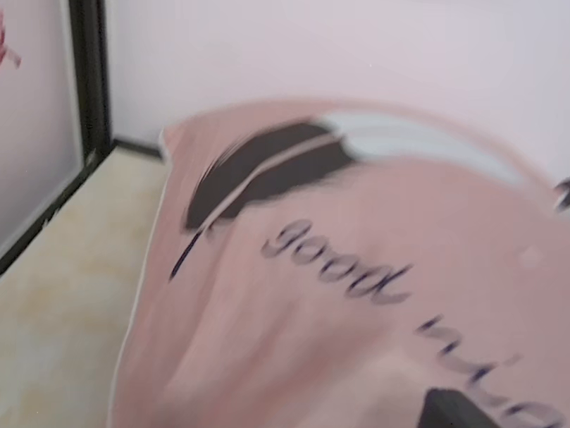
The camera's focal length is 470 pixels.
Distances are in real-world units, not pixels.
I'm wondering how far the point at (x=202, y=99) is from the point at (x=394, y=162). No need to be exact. 0.31 m
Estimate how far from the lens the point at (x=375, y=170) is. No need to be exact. 0.29 m
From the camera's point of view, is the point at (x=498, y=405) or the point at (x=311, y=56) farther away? the point at (x=311, y=56)
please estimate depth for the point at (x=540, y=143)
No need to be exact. 0.50 m
